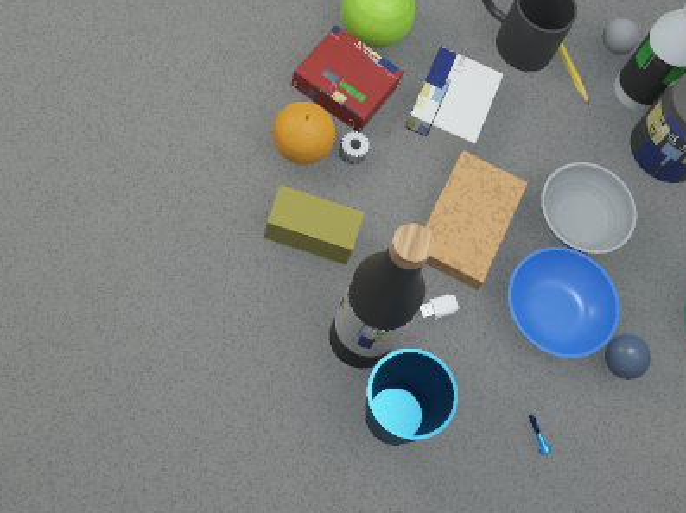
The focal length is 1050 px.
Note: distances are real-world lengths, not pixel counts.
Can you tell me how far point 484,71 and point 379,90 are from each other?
116 millimetres

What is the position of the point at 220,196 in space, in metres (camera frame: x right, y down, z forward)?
(-0.116, -0.058, 1.002)

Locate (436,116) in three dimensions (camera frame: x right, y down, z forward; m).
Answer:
(0.093, -0.140, 1.037)

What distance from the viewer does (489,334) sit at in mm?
991

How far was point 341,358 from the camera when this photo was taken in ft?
3.13

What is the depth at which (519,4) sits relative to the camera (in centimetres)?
104.6

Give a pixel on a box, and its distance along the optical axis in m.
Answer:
[346,78], 1.037 m

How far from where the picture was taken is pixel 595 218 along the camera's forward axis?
41.32 inches

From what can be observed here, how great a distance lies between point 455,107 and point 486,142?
5.3cm

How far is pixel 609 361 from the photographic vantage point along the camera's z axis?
0.97m

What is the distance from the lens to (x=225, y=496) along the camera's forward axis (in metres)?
0.90

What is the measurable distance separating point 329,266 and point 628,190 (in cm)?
31.1

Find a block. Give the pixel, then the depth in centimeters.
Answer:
(313, 225), 96.3 centimeters

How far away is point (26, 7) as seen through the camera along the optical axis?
1046 mm

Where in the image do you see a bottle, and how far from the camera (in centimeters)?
[382,299], 81.5 centimeters

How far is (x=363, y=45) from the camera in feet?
3.46
